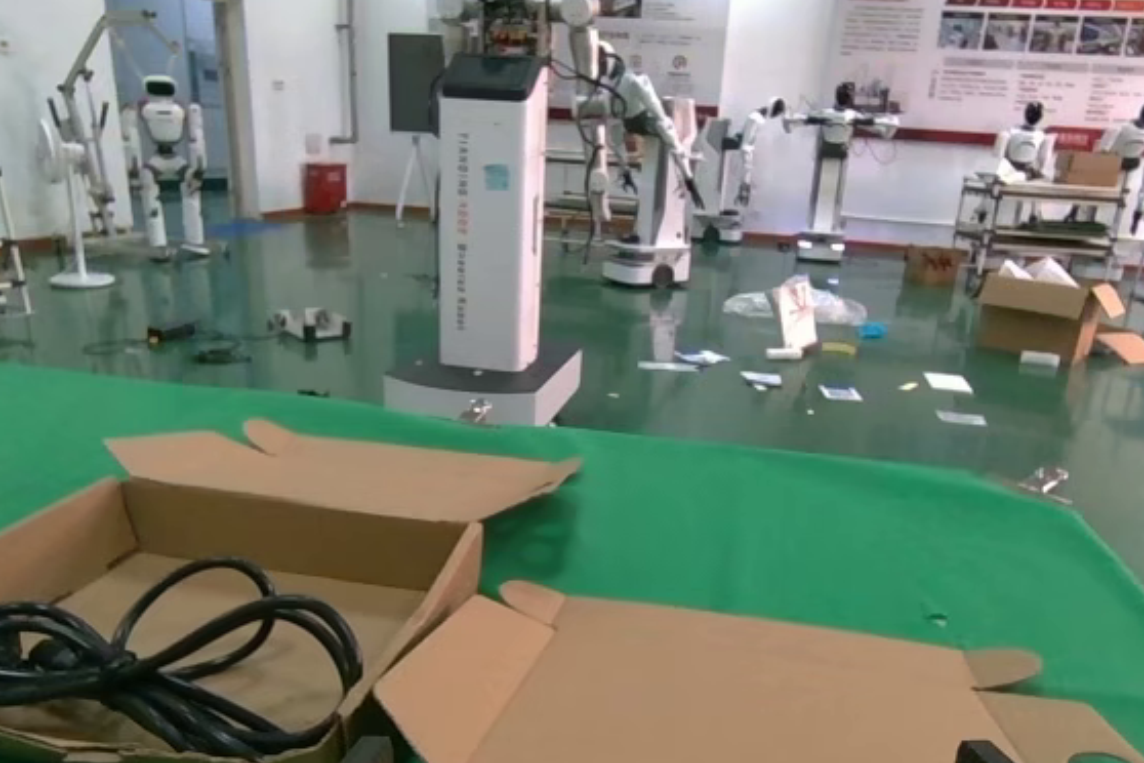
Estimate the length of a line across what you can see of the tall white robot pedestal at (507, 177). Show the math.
Real span ~ 106.9 cm
Endpoints: (479, 400), (523, 56)
Span in the image = sqrt((523 - 479)**2 + (400 - 56)**2) = 347 px
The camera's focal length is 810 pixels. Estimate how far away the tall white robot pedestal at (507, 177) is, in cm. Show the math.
Distance from the camera = focal length * real span / span in the image = 810 * 106.9 / 347 = 249.5 cm
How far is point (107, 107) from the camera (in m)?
5.380
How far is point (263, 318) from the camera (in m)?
4.388
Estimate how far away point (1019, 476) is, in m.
2.860
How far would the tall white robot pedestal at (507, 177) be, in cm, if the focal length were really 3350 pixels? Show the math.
Distance from the camera = focal length * real span / span in the image = 3350 * 106.9 / 347 = 1032.0 cm
